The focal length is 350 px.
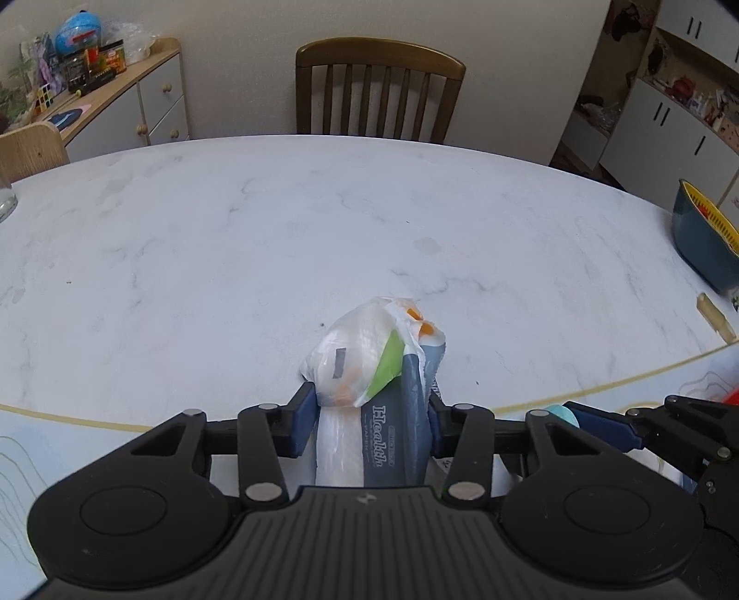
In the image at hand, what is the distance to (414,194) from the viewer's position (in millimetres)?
296

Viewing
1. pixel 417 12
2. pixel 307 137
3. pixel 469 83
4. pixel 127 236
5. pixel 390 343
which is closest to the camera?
pixel 390 343

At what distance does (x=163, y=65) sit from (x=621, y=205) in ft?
3.152

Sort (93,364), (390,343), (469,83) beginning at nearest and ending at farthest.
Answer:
1. (390,343)
2. (93,364)
3. (469,83)

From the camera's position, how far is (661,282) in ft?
0.945

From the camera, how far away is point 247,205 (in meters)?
0.262

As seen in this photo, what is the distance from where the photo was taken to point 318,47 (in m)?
0.657

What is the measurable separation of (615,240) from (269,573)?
425mm

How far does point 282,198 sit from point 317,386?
192 mm

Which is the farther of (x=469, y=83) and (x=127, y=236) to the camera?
(x=469, y=83)

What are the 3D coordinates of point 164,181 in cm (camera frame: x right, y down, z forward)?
(-19.2, -12.1, 27.4)

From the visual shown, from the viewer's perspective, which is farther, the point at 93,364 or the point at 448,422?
the point at 93,364

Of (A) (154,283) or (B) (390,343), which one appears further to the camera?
(A) (154,283)

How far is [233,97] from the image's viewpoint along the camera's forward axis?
2.641 ft

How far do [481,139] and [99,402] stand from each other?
1.217 m

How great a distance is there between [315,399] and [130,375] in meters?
0.122

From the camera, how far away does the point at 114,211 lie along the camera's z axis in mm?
243

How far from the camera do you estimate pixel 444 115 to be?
33.88 inches

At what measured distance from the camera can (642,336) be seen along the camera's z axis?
233mm

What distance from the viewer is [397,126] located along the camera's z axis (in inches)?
35.81

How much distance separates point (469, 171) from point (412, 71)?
67.8 cm

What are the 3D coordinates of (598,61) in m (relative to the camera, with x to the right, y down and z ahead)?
(1.901, -2.014, 1.785)

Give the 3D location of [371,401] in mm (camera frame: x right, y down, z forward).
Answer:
(2, 34, 123)
